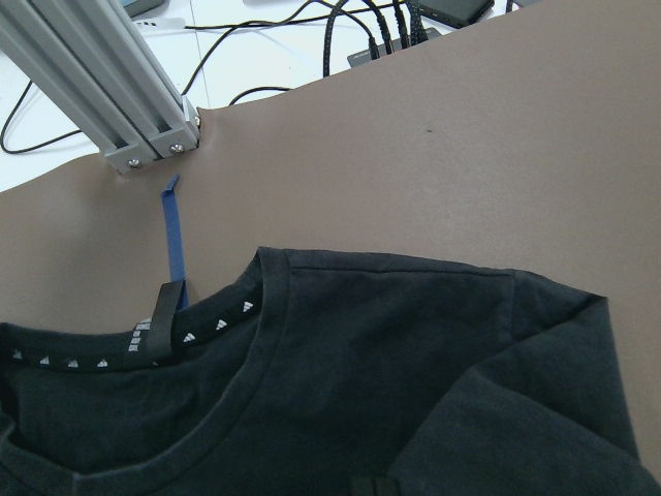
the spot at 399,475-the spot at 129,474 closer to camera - The spot at 399,475.
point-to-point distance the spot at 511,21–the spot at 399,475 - 31.5 cm.
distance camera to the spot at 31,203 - 36.1 cm.
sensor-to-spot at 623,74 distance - 30.8 cm.
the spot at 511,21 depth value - 34.7 cm.
